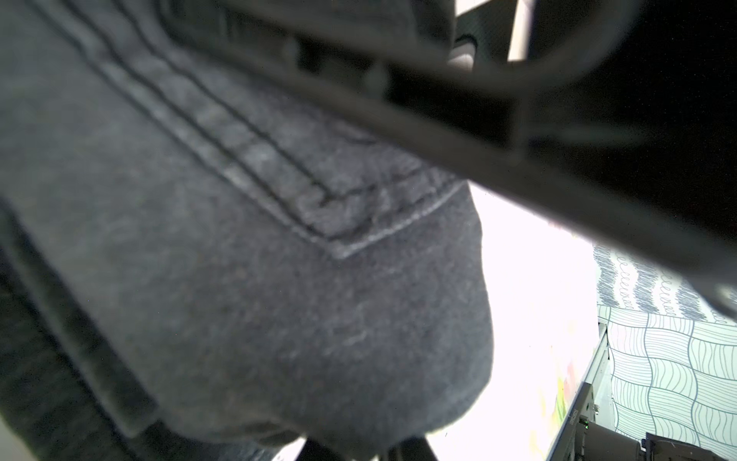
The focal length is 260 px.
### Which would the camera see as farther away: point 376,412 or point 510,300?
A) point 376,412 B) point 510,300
B

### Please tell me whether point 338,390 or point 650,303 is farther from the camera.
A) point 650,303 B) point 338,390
A

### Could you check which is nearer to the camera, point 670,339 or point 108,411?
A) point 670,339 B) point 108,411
B

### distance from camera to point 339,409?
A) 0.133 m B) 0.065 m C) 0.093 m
B

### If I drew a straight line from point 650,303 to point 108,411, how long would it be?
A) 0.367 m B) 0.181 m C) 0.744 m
C

